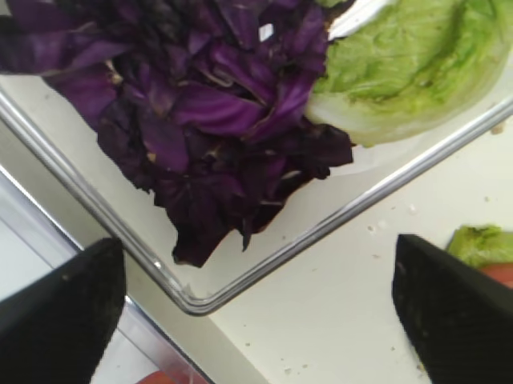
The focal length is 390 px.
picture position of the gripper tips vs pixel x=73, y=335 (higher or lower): Higher.
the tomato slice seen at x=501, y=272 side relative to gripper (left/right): Right.
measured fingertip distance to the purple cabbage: 6.7 cm.
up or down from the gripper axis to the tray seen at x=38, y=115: Up.
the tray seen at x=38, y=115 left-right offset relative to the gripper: Left by 9.2 cm.
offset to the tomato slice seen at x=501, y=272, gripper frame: Right by 11.1 cm, down by 3.8 cm, forward by 4.8 cm.
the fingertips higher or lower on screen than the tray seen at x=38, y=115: Lower.
